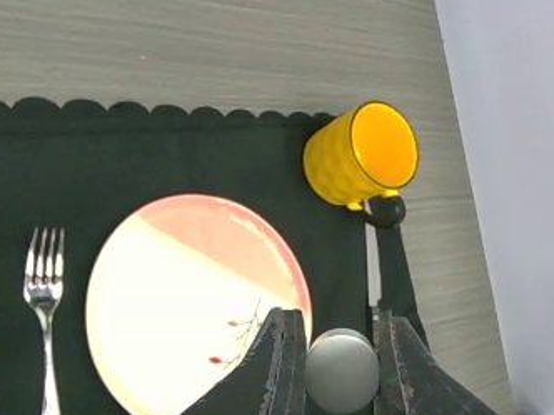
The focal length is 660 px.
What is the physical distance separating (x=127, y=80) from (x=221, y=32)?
12.0 cm

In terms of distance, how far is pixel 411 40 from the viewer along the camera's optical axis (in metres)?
0.831

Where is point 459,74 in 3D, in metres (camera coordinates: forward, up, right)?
(0.873, 0.180, 0.247)

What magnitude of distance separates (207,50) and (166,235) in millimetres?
197

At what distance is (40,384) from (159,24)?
1.102 feet

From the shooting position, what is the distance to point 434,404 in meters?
0.090

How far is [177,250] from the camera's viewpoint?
22.50 inches

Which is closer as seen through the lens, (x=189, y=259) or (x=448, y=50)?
(x=189, y=259)

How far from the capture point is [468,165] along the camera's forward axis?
842 millimetres

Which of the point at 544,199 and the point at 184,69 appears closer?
the point at 184,69

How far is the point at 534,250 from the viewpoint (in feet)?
2.618

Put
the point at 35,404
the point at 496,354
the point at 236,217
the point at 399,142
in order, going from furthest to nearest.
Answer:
the point at 496,354
the point at 399,142
the point at 236,217
the point at 35,404

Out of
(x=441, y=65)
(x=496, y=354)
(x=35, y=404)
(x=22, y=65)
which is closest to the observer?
(x=35, y=404)

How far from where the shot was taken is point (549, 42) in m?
0.782

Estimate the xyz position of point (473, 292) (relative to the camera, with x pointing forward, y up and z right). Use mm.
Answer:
(780, -104, 241)

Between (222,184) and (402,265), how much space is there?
0.753 feet

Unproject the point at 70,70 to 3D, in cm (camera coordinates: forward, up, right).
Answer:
(57.4, 11.2, -16.8)

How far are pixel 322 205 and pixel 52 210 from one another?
0.265 metres

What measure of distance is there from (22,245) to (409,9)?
22.29 inches

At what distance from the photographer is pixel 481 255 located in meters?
0.807

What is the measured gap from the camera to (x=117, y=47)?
23.76 inches

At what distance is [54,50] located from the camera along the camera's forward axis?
0.571m
